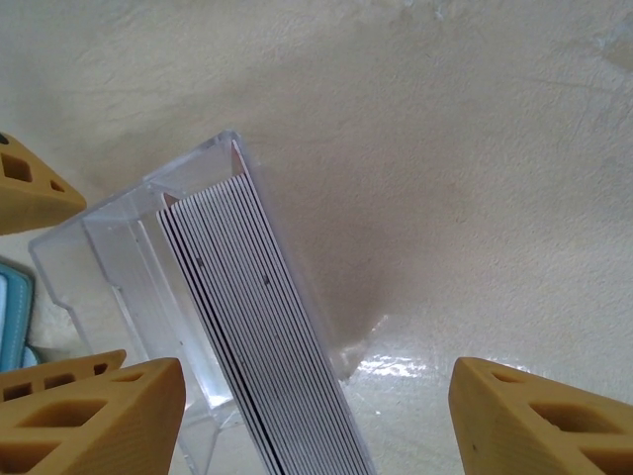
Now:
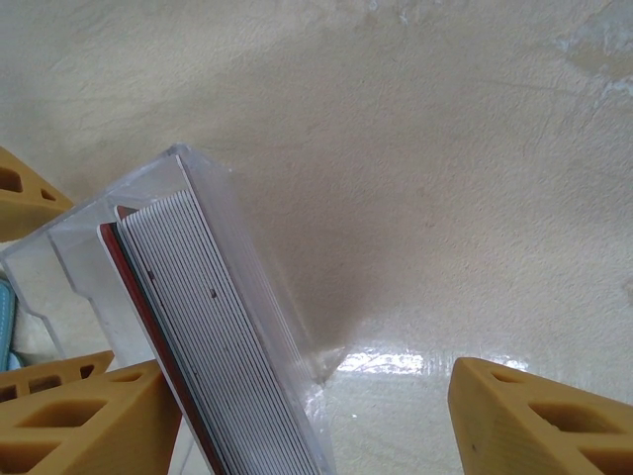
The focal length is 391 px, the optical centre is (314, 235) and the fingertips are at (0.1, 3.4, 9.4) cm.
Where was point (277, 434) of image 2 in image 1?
[326, 423]
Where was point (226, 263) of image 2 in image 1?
[282, 250]
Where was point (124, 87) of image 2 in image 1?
[151, 79]
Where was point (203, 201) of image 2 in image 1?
[258, 187]
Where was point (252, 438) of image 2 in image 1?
[300, 427]
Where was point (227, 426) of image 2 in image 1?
[274, 415]
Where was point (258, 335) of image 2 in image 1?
[311, 323]
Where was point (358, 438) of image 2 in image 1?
[381, 436]
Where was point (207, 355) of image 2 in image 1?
[256, 343]
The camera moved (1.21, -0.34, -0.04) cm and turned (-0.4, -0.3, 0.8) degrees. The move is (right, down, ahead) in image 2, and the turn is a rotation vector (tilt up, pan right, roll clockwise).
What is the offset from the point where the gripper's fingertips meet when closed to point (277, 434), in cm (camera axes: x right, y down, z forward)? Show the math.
Same point in image 1: (326, 423)
Lens distortion: small
Corrected for the turn = (326, 423) rotated by (0.4, 0.3, -0.8) degrees = (331, 419)
Shift in x = 331 - 277 = 54 px
Pixels from centre = 331 - 314 = 17 px
Depth = (focal length * move right - pixels from centre * move ahead) / shift = (391 * 1.21 - 17 * (-0.04)) / 54 = (473.11 - (-0.68)) / 54 = 473.79 / 54 = 8.8 cm
Right of the camera = (x - centre x) * depth / focal length = (277 - 314) * 8.8 / 391 = -0.8 cm
Down from the camera = (y - centre y) * depth / focal length = (434 - 235) * 8.8 / 391 = 4.5 cm
Offset = (right, down, depth) - fingertips = (-0.8, 4.5, 8.8) - (0.1, 3.4, 9.4) = (-0.9, 1.1, -0.6) cm
Between the fingers? yes
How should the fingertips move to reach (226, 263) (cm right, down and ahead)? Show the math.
Same point in image 1: (282, 250)
Lens distortion: small
Corrected for the turn = (282, 250) rotated by (0.4, 0.3, -0.8) degrees = (284, 248)
Shift in x = 284 - 226 = 58 px
Pixels from centre = 284 - 314 = -30 px
Depth = (focal length * move right - pixels from centre * move ahead) / shift = (391 * 1.21 - (-30) * (-0.04)) / 58 = (473.11 - 1.2) / 58 = 471.91 / 58 = 8.1 cm
Right of the camera = (x - centre x) * depth / focal length = (226 - 314) * 8.1 / 391 = -1.8 cm
Down from the camera = (y - centre y) * depth / focal length = (263 - 235) * 8.1 / 391 = 0.6 cm
Offset = (right, down, depth) - fingertips = (-1.8, 0.6, 8.1) - (0.1, 3.4, 9.4) = (-1.9, -2.8, -1.3) cm
Between the fingers? no
